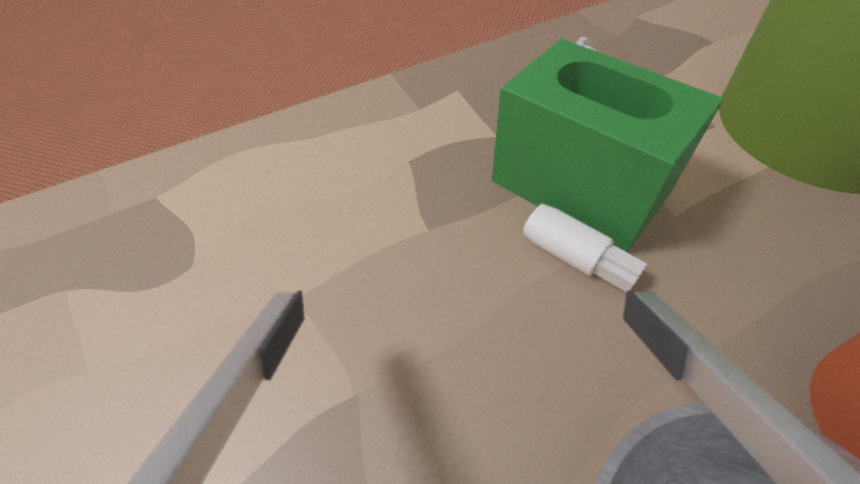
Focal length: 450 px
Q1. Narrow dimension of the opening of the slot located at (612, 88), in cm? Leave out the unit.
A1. 2.2

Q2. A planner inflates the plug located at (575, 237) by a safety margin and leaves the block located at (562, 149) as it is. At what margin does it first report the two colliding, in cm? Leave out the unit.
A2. 0.4

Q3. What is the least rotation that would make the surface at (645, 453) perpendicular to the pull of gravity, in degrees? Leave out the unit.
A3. 64

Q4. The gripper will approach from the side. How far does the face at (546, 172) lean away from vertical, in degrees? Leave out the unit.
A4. 0

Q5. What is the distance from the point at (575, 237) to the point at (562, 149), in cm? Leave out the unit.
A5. 3.4

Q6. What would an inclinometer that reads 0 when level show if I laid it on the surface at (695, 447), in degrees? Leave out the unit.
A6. 56

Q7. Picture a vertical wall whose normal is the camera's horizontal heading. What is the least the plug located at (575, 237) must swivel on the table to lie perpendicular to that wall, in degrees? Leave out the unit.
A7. 46

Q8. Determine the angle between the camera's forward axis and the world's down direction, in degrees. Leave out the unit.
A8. 36

